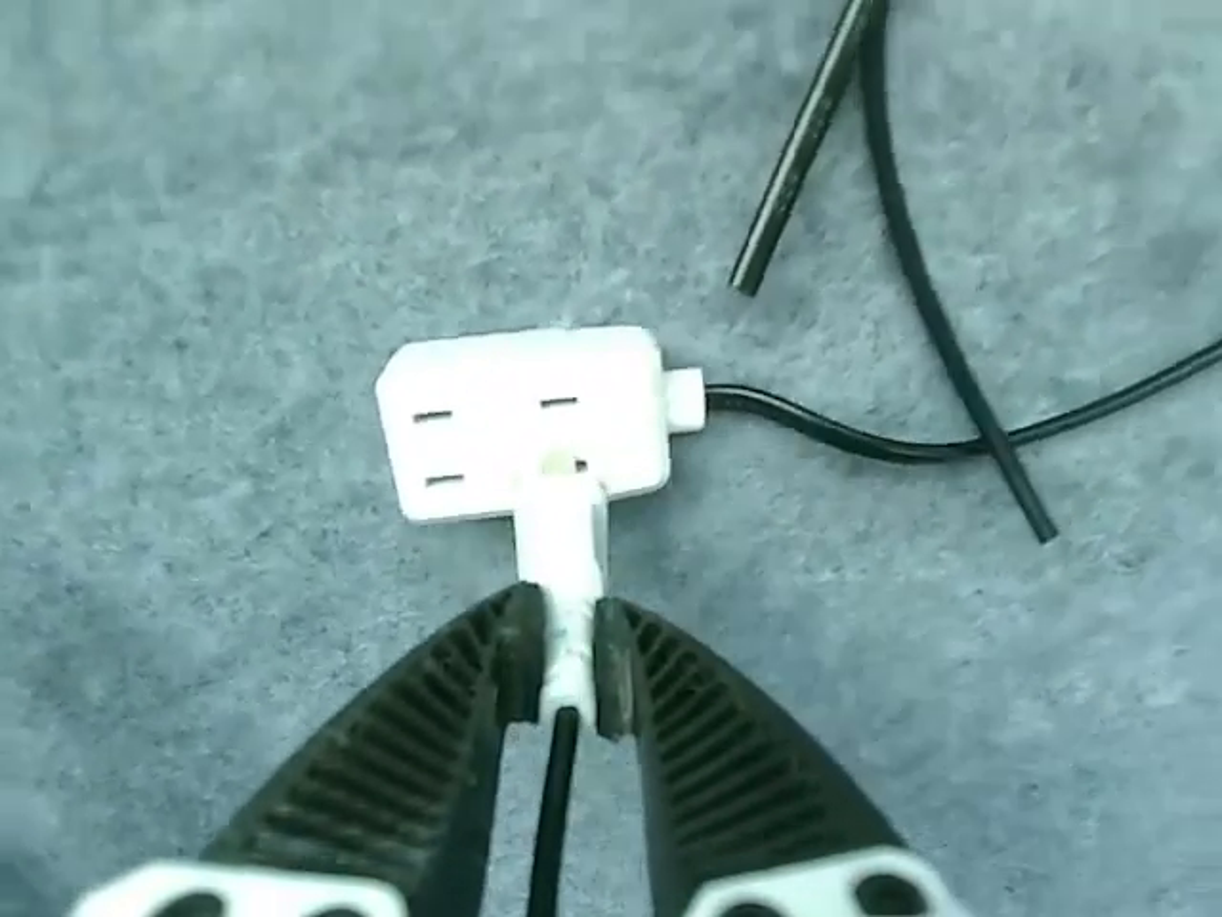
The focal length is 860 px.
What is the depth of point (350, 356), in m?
0.161
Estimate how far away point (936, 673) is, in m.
0.192
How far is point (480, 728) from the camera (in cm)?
9.8
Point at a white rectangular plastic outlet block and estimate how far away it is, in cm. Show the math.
Position in the image: (478, 409)
Edge pixels: (387, 437), (702, 401)
Apparent size = √((702 - 387)² + (437 - 401)²) = 317 px
Actual size ≈ 5.6 cm
Distance = focal length · actual size / apparent size = 860 · 5.6 / 317 = 15.2 cm
